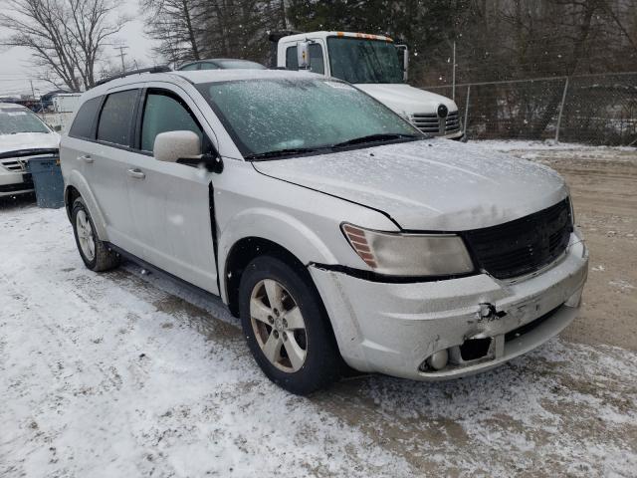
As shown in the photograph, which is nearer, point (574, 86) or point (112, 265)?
point (112, 265)

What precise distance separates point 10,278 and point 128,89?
2437 mm

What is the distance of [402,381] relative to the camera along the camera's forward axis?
2.84 metres

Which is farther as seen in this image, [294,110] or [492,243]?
[294,110]

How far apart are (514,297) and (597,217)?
4.44 meters

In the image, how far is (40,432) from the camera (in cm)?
256

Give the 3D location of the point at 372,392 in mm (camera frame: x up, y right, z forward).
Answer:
(-856, 302, 2766)

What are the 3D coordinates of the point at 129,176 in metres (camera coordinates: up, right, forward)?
(0.48, -1.45, 3.83)

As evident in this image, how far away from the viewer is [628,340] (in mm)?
3131

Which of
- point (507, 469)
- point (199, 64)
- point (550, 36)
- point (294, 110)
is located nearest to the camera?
point (507, 469)

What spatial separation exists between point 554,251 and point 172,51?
35.2 metres

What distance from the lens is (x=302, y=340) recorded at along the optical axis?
2.66 meters

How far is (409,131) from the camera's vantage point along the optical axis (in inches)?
146

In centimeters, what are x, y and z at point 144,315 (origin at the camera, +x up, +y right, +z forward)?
(-60, -138, 394)

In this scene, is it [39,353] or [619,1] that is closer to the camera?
[39,353]

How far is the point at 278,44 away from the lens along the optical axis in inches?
385

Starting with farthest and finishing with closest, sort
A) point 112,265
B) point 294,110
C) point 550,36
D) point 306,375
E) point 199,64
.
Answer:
point 550,36 > point 199,64 > point 112,265 > point 294,110 > point 306,375

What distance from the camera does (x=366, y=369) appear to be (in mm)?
2361

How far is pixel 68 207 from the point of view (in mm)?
5355

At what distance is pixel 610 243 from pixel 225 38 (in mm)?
28592

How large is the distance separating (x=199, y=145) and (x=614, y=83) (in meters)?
11.5

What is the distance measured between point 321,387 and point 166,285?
8.13ft

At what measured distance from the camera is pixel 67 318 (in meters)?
3.97
